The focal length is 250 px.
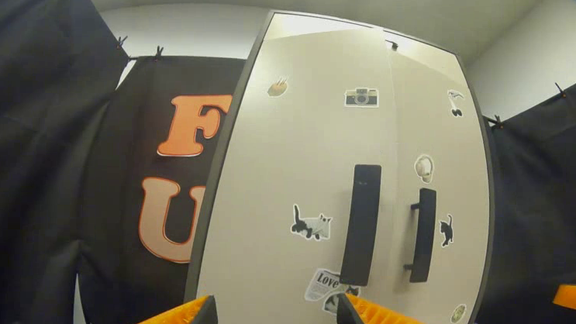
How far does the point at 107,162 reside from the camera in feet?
2.49

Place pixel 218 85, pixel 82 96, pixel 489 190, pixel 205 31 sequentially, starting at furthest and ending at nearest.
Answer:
pixel 205 31 > pixel 218 85 > pixel 82 96 > pixel 489 190

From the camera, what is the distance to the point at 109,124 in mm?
785

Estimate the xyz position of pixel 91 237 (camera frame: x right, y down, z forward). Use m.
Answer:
(-0.735, 0.308, 0.672)

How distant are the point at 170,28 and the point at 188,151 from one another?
984 millimetres

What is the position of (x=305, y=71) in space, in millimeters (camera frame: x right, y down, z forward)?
(33, -188, 426)

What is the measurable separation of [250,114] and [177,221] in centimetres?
59.6

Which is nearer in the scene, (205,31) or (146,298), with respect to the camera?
(146,298)

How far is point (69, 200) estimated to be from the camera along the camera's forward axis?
60.6cm

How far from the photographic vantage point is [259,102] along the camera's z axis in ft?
1.33

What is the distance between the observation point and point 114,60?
76.7 centimetres

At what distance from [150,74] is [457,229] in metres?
1.20

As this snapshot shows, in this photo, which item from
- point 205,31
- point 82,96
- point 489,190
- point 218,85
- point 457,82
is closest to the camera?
point 489,190

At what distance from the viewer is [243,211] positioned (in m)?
0.34

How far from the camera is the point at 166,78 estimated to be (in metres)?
0.91

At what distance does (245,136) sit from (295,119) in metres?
0.08

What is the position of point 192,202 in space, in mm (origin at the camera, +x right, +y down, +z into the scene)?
(-328, 156, 797)

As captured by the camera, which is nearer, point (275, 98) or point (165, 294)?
point (275, 98)

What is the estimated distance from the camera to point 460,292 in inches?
11.65

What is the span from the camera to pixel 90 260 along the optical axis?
0.65 meters

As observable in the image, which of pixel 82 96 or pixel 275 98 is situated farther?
pixel 82 96

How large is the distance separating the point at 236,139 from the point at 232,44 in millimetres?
1030

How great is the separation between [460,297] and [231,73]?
1056mm
